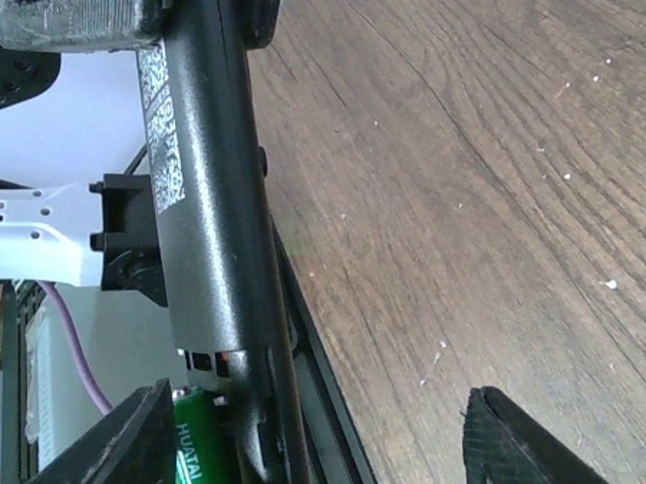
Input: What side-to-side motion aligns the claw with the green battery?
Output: In the left-right direction, the green battery is displaced from the claw by 0.025 m left.
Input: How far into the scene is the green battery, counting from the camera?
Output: The distance between the camera and the green battery comes out to 0.103 m.
